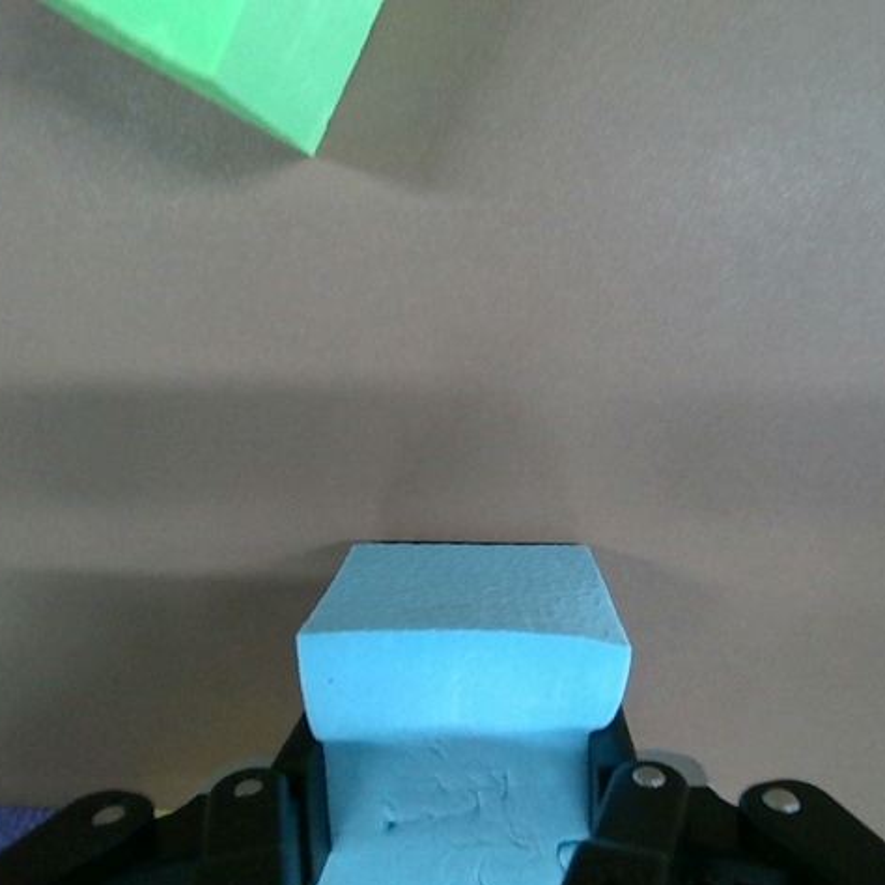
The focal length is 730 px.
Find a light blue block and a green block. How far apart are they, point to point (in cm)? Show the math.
Light blue block: at (462, 667), depth: about 12.2 cm
Green block: at (275, 60), depth: about 12.5 cm
Difference in the image plane: about 11.0 cm
Depth difference = 12.5 - 12.2 = 0.3 cm
Distance = sqrt(difference in the image plane^2 + depth difference^2) = sqrt(11.0^2 + 0.3^2) = 11.0 cm
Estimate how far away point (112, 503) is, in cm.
18.5
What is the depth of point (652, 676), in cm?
19.4
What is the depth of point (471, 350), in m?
0.18
